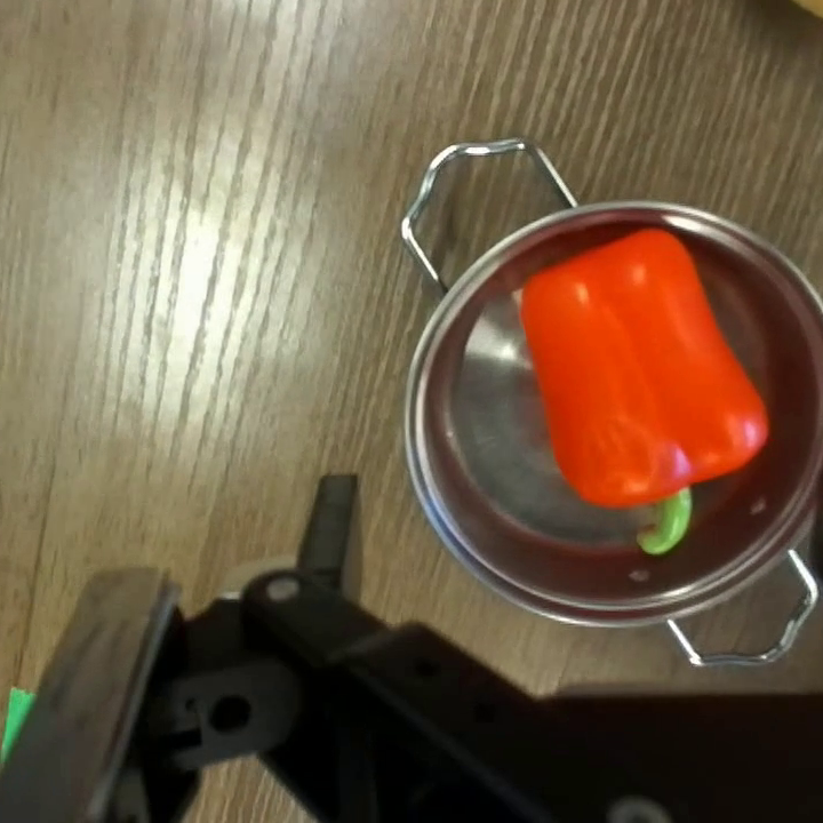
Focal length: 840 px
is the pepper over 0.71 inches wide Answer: Yes.
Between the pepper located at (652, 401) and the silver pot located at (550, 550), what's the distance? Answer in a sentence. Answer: The distance of the pepper located at (652, 401) from the silver pot located at (550, 550) is about 2.3 inches.
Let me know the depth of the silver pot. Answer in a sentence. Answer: The estimated depth of the silver pot from the camera is 8.6 inches.
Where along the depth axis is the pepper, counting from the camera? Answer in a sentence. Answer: The depth of the pepper is 6.9 inches.
